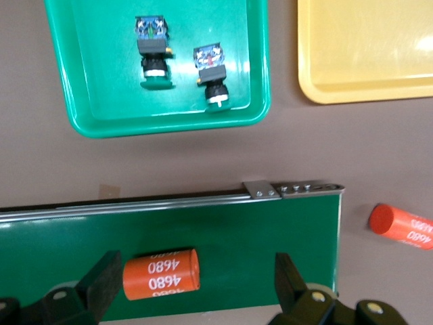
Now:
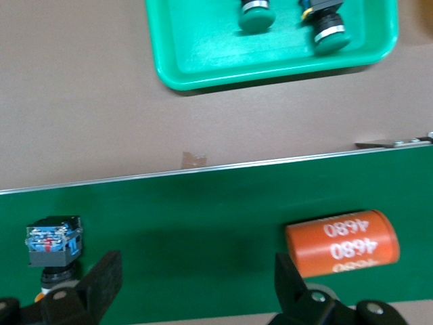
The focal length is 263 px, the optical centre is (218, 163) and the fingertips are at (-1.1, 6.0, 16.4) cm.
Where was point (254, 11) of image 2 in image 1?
[153, 80]
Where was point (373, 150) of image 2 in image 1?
[234, 200]
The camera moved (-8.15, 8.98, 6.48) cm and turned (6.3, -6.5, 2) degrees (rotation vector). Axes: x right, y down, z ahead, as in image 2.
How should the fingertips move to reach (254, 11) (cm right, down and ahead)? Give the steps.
In image 1: (153, 80)
Lens distortion: small
Without the rotation = (153, 80) rotated by (-6.3, 6.5, -2) degrees = (183, 114)
Shift in y = 114 - 11 = 103 px
Pixels from centre = 114 - 163 = -49 px
Depth = (focal length × move down - pixels from centre × move ahead) / shift = (263 × 8.98 - (-49) × 6.48) / 103 = (2361.74 - (-317.52)) / 103 = 2679.26 / 103 = 26.0 cm
Right of the camera ≈ 3.6 cm
Down from the camera ≈ -15.2 cm
Offset = (right, down, depth) - fingertips = (3.6, -15.2, 26.0) - (-1.1, 6.0, 16.4) = (4.7, -21.2, 9.6) cm
Would closing now pinch that exact spot? no
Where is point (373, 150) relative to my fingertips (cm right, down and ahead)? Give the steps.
In image 1: (234, 200)
Lens distortion: small
Without the rotation = (234, 200) rotated by (-6.3, 6.5, -2) degrees = (267, 230)
Shift in x = 267 - 373 = -106 px
Pixels from centre = 267 - 218 = 49 px
Depth = (focal length × move right - pixels from centre × move ahead) / shift = (263 × (-8.15) - 49 × 6.48) / (-106) = (-2143.45 - 317.52) / (-106) = -2460.97 / (-106) = 23.2 cm
Right of the camera ≈ 13.9 cm
Down from the camera ≈ -1.2 cm
Offset = (right, down, depth) - fingertips = (13.9, -1.2, 23.2) - (-1.1, 6.0, 16.4) = (15.0, -7.2, 6.8) cm
Would closing now pinch that exact spot? no
